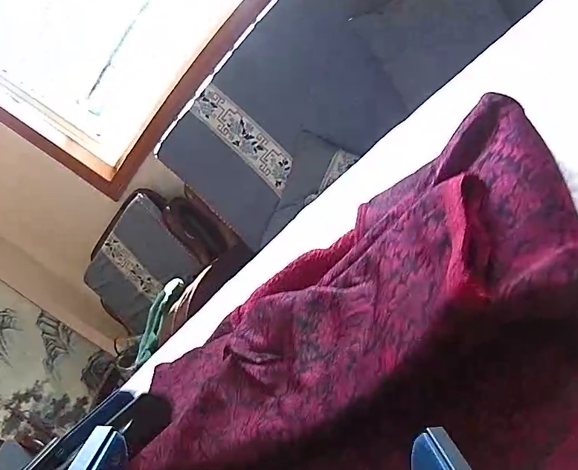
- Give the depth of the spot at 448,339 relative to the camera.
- The depth is 0.189 m.
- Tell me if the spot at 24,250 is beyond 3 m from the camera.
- nope
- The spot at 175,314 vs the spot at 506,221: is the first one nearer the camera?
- nope
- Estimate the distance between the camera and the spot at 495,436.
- Around 0.169 m.
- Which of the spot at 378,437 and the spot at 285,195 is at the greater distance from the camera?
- The spot at 285,195 sits farther back.
